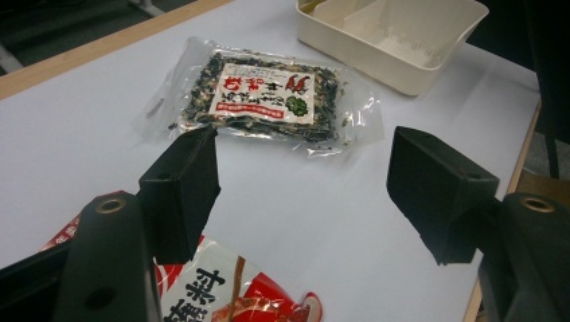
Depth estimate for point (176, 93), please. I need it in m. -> 0.345 m.
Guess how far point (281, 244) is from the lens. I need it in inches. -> 10.2 in.
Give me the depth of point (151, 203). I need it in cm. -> 7.4 cm.
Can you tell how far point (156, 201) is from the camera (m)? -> 0.074 m.
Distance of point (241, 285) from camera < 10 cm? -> No.
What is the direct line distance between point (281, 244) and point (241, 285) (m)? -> 0.050 m.
